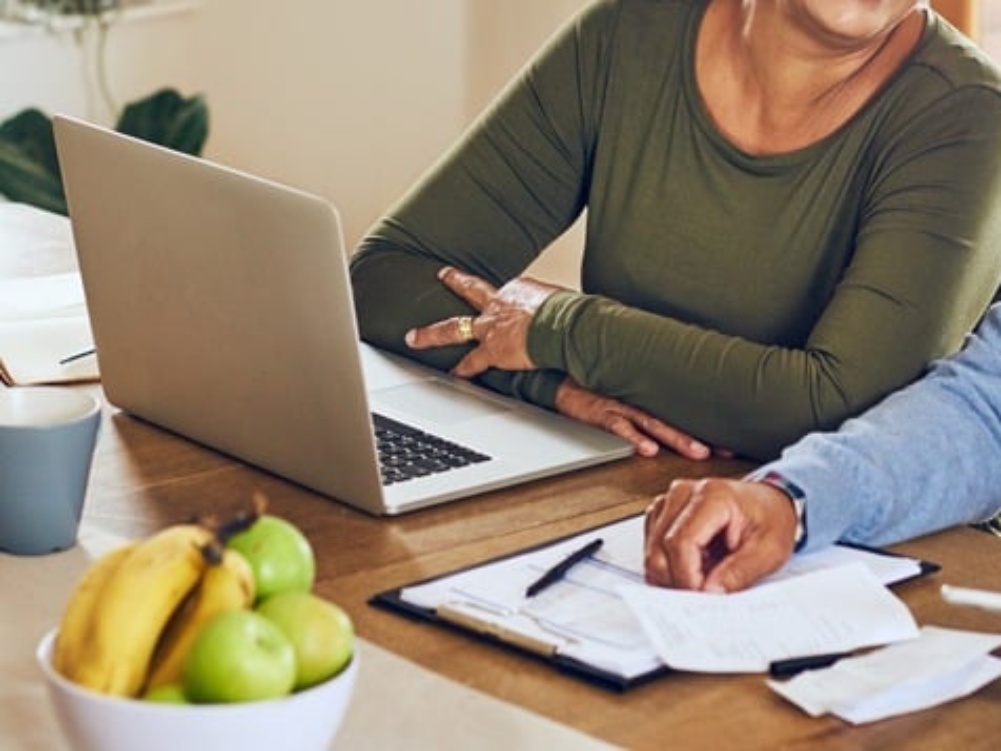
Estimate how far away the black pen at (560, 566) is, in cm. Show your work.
Edges: (524, 596), (603, 539)
Real size parallel to the image plane ~ 6.4 cm
Size in the image = sqrt((603 - 524)**2 + (596 - 539)**2) = 97 px
Focal length ~ 4190 px
Distance = focal length * real size / size in the image = 4190 * 6.4 / 97 = 276.5 cm
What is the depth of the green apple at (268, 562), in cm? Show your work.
Edges: (263, 514), (306, 592)
Real size parallel to the image plane ~ 5.1 cm
Size in the image = sqrt((306 - 263)**2 + (592 - 514)**2) = 89 px
Distance = focal length * real size / size in the image = 4190 * 5.1 / 89 = 240.1 cm
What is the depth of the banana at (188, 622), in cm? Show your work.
Edges: (254, 575), (144, 691)
Real size parallel to the image plane ~ 8.9 cm
Size in the image = sqrt((254 - 144)**2 + (691 - 575)**2) = 160 px
Distance = focal length * real size / size in the image = 4190 * 8.9 / 160 = 233.1 cm
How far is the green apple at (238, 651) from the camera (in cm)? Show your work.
Edges: (182, 667), (296, 667)
Real size parallel to the image plane ~ 6.3 cm
Size in the image = 296 - 182 = 114 px
Distance = focal length * real size / size in the image = 4190 * 6.3 / 114 = 231.6 cm
